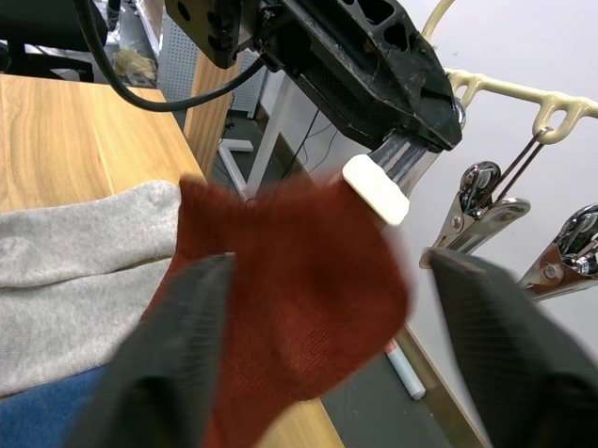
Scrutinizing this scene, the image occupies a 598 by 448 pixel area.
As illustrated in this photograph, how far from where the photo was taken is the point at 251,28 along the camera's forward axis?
0.142m

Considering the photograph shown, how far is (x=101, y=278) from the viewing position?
29.2 cm

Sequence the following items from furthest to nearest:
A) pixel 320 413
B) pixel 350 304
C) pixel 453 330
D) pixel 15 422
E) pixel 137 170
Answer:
1. pixel 137 170
2. pixel 320 413
3. pixel 15 422
4. pixel 350 304
5. pixel 453 330

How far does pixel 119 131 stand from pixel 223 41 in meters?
0.362

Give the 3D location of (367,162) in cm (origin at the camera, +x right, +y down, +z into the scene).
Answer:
(2.2, -1.9, 11.6)

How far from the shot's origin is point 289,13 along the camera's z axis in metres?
0.125

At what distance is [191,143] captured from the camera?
502 mm

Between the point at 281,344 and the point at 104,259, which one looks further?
the point at 104,259

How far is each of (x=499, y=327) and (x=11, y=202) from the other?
1.275ft

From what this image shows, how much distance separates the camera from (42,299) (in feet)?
0.859

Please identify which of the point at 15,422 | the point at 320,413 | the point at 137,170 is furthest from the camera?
the point at 137,170

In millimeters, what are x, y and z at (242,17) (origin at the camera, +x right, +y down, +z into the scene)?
(-21, -78, 137)

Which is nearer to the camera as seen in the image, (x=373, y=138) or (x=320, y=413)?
(x=373, y=138)

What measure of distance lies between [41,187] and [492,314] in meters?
0.396

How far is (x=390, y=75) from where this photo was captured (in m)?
0.118

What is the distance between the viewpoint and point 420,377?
1.101m

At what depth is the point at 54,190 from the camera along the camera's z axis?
1.141ft

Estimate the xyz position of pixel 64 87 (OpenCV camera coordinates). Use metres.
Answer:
(-0.307, -0.179, 0.475)

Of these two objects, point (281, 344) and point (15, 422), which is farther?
point (15, 422)

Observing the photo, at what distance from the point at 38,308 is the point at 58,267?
0.035 m

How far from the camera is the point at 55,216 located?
31.0 cm

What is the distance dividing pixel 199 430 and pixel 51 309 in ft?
0.811
